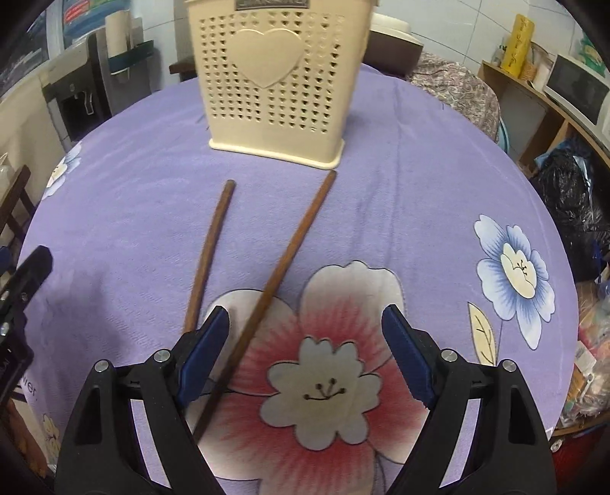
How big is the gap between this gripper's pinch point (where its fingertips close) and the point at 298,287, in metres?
0.015

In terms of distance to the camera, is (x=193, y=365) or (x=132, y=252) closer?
(x=193, y=365)

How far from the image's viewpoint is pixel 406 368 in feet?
0.265

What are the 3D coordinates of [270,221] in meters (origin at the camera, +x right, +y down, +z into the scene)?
(-0.024, -0.017, 0.163)

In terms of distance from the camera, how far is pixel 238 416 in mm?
93

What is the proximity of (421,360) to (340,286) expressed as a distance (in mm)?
74

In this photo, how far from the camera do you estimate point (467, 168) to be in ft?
0.779

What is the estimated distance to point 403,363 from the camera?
8.5 cm

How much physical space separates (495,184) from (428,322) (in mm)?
244

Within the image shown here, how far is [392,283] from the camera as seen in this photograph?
0.471 feet

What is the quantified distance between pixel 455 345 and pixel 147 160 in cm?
31.4

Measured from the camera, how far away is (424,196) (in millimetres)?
194

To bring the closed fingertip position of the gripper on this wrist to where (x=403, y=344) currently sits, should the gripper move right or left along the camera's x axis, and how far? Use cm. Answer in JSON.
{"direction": "right", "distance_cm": 4.0}

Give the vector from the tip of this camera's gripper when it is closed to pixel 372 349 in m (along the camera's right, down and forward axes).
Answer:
(0.037, 0.022, -0.010)

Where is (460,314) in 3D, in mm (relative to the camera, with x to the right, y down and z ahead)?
(108, 48, 133)

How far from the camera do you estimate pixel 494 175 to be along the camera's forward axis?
9.55 inches

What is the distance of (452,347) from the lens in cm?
12.0

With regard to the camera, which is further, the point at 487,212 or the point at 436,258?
the point at 487,212

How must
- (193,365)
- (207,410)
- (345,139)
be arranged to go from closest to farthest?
(193,365)
(207,410)
(345,139)

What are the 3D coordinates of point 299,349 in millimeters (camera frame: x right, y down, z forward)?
(-3, 55, 117)

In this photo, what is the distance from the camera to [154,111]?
0.854 feet

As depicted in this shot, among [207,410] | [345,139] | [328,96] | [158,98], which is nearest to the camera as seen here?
[207,410]

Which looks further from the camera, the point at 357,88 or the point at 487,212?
the point at 357,88

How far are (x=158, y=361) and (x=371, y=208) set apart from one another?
0.170m

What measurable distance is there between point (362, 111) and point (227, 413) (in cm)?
35.3

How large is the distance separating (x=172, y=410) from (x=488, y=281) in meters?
0.215

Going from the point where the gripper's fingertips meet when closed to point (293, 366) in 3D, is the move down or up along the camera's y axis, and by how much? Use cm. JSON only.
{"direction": "down", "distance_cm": 2.7}
